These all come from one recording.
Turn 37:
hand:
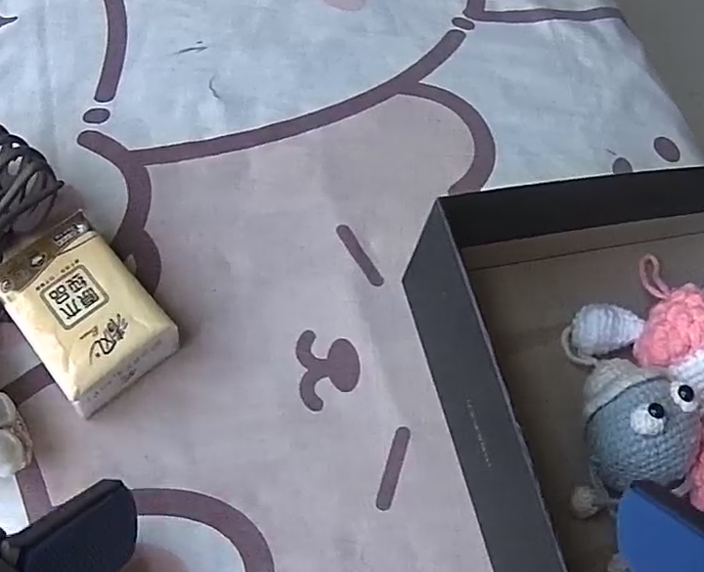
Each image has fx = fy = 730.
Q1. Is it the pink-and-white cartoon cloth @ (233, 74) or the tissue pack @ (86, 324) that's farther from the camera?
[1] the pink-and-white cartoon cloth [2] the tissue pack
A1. 1

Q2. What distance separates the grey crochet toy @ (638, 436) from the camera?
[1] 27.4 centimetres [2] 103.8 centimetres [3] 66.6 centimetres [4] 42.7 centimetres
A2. 1

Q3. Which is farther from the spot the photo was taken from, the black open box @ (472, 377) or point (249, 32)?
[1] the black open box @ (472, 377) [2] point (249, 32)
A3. 2

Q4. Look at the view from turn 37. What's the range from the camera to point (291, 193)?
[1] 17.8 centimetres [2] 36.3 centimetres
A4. 2

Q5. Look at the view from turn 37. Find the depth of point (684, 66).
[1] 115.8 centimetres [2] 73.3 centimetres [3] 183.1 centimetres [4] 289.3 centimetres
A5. 2

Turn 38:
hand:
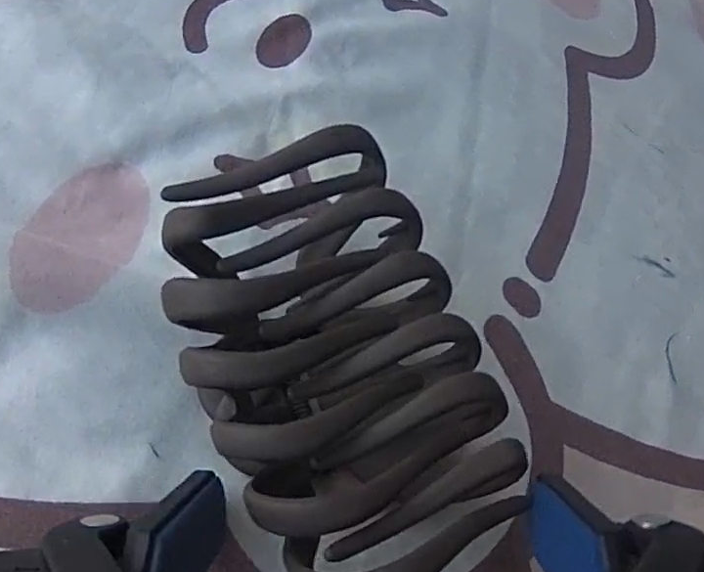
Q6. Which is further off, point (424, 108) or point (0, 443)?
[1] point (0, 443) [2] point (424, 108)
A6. 2

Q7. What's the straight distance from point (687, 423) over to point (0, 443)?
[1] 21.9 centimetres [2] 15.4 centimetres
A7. 1

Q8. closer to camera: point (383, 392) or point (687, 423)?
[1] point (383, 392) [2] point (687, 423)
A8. 1

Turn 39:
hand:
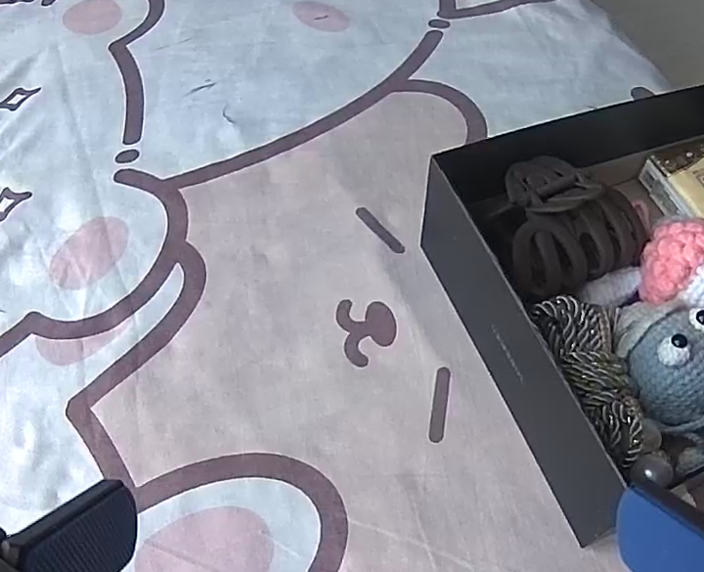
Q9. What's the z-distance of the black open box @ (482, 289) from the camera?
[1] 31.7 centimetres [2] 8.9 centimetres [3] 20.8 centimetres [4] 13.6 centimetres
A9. 1

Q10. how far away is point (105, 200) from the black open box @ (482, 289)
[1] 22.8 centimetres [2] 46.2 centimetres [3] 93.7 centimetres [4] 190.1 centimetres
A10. 1

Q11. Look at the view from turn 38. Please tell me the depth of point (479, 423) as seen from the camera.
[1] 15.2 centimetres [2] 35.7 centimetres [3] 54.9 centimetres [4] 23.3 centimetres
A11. 1

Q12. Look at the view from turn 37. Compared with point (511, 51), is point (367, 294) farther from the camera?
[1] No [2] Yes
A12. 1

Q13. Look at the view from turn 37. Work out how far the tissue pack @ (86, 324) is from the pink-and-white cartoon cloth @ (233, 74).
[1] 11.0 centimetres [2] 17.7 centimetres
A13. 2

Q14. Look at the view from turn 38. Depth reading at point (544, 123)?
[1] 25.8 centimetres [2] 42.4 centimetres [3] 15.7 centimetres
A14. 1

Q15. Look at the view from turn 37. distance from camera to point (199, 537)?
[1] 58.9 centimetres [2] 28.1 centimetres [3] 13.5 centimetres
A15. 2

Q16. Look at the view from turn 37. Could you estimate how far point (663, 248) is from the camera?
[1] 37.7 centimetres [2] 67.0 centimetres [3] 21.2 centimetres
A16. 1

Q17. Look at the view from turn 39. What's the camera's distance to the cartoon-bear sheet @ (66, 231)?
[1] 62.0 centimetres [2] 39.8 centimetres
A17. 2

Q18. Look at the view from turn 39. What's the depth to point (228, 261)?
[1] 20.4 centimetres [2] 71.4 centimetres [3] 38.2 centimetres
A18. 3

